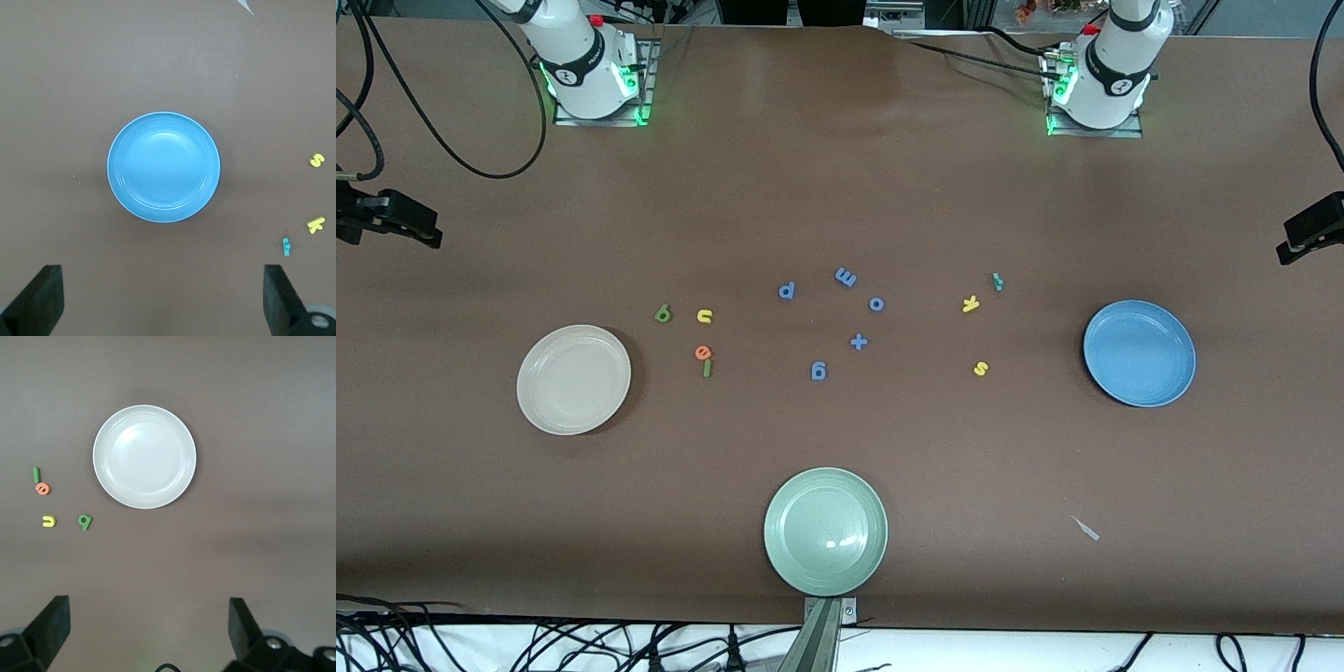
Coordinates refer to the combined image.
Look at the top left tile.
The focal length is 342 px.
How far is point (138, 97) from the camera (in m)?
0.607
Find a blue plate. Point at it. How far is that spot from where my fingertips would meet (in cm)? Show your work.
Where the fingertips would meet: pixel (164, 272), depth ≈ 16.4 cm
Blue plate: pixel (164, 167), depth ≈ 61.5 cm
Ahead = object depth − fingertip depth = 61.5 − 16.4 = 45.1 cm
Right of the fingertips ≈ -2.9 cm
Down from the fingertips ≈ -1.9 cm
Straight-line distance = √(ahead² + right² + down²) = √(45.1² + (-2.9)² + (-1.9)²) = 45.2 cm
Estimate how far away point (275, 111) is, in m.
0.616
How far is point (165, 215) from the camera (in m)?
0.611
